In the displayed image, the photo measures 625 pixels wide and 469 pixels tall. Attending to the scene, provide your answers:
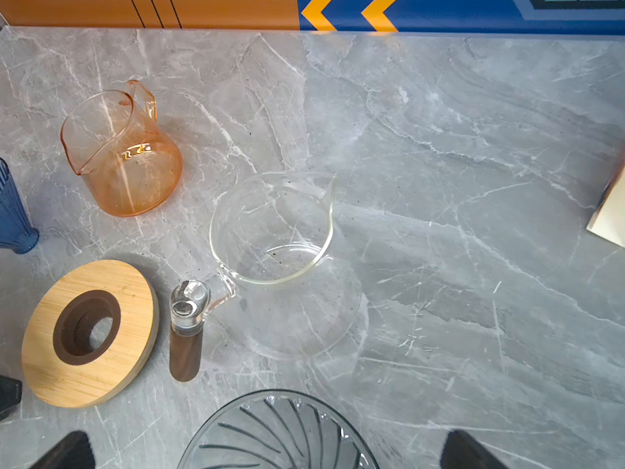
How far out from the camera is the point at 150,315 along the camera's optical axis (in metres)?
0.275

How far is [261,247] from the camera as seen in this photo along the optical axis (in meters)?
0.326

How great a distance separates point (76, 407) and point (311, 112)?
1.163 ft

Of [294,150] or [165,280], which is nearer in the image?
[165,280]

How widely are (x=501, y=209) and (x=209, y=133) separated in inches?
12.33

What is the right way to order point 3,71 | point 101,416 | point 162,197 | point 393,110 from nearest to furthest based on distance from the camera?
point 101,416 < point 162,197 < point 393,110 < point 3,71

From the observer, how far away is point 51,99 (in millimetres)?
471

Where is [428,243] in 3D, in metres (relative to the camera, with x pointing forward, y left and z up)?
(0.315, -0.098, -0.008)

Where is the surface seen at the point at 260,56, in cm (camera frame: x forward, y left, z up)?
(46.5, 7.2, 22.1)

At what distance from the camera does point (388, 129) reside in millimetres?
383

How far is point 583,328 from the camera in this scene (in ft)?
0.895

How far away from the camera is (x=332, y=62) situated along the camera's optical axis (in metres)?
0.444

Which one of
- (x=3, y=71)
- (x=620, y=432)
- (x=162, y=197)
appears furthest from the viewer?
(x=3, y=71)

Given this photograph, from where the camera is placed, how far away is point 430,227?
32.3cm

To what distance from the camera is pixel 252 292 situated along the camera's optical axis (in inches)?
11.97

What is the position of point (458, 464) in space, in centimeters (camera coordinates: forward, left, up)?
(9.2, -3.7, -5.6)

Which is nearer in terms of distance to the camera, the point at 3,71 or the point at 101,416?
the point at 101,416

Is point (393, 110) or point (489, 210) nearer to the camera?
point (489, 210)

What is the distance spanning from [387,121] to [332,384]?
26.1cm

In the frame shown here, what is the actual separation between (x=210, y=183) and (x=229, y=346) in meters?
0.170

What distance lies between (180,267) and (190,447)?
0.592 feet

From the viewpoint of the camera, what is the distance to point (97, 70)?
49.2 centimetres

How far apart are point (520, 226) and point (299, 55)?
0.320 metres
